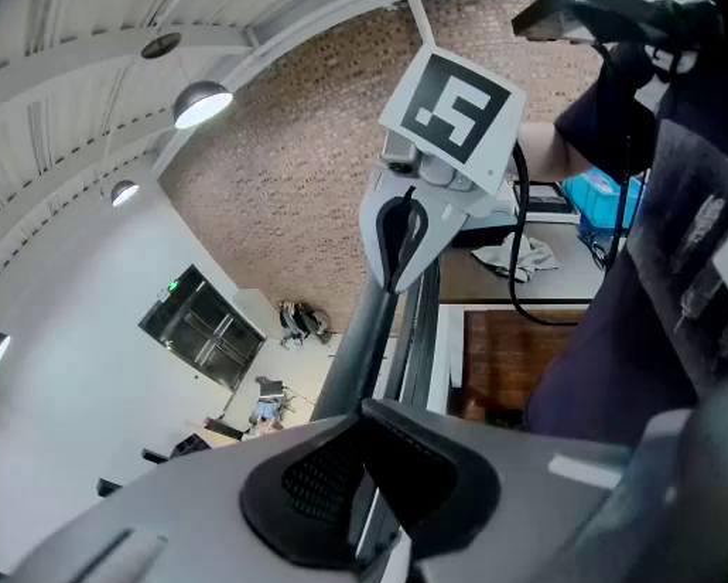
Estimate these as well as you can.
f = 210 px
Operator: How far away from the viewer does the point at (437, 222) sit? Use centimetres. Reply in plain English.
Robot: From where the picture was taken, the point at (437, 222) is about 17.4 centimetres away.
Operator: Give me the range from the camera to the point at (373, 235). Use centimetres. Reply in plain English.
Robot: The camera is separated from the point at (373, 235) by 20.1 centimetres.
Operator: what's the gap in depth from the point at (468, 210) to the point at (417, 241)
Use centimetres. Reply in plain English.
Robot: The distance from the camera to the point at (417, 241) minus the distance to the point at (468, 210) comes out to 2.8 centimetres.
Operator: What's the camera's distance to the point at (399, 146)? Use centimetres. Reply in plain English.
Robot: The distance between the camera and the point at (399, 146) comes out to 14.8 centimetres.
